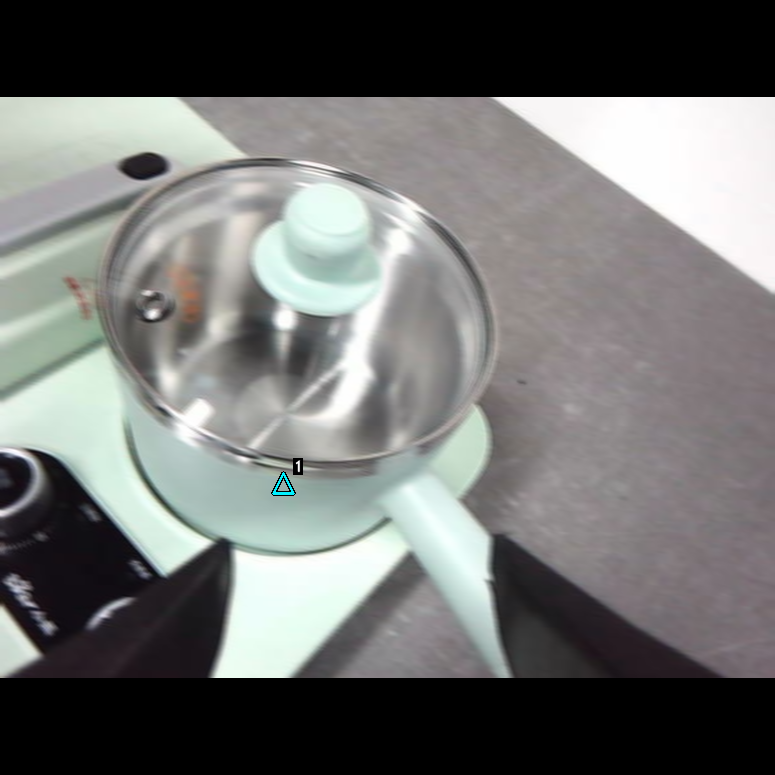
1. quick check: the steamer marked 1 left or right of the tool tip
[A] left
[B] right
A
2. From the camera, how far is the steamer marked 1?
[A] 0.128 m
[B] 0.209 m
B
